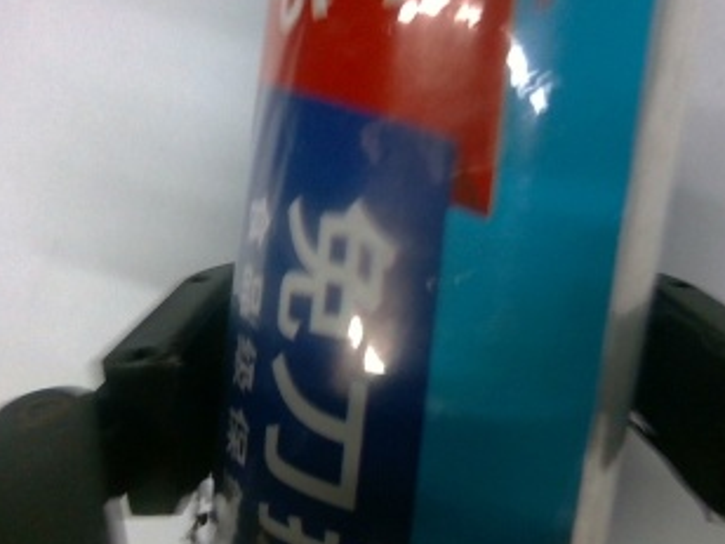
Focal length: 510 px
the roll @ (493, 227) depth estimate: 4.3 cm.
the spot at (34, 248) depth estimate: 12.2 cm.
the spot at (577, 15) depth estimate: 4.3 cm.
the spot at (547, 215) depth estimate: 4.4 cm.
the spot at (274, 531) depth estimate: 5.1 cm.
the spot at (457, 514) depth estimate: 4.6 cm.
